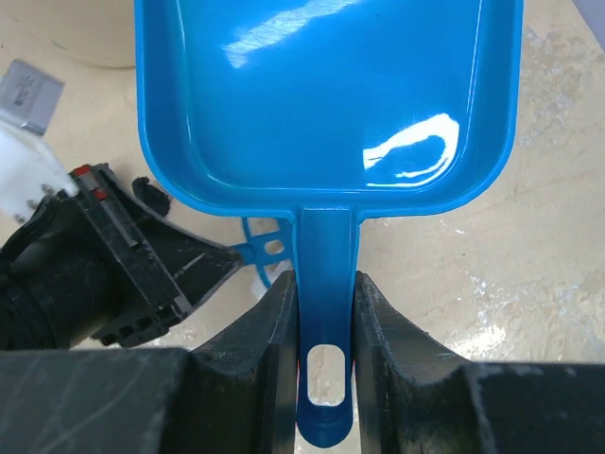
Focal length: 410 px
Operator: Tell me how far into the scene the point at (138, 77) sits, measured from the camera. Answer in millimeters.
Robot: approx. 126 millimeters
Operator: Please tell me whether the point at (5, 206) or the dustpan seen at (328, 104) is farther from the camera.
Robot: the point at (5, 206)
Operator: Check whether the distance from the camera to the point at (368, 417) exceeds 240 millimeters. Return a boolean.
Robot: false
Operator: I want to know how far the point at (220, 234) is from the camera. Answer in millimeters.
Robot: approx. 401 millimeters
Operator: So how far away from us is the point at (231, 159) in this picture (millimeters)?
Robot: approx. 143 millimeters
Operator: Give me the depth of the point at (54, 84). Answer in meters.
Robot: approx. 0.232 meters
